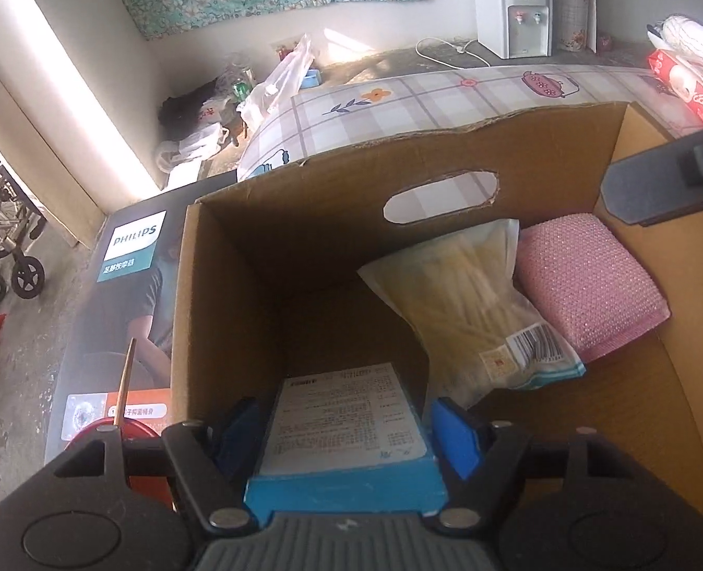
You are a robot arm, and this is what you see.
closer to camera (the point at (98, 51) vs the point at (447, 353)) = point at (447, 353)
far object the point at (68, 361) vs the point at (15, 316) = point at (15, 316)
greater camera distance (the point at (502, 312), the point at (80, 241)) = point at (80, 241)
the point at (107, 129) camera distance (mm) = 1084
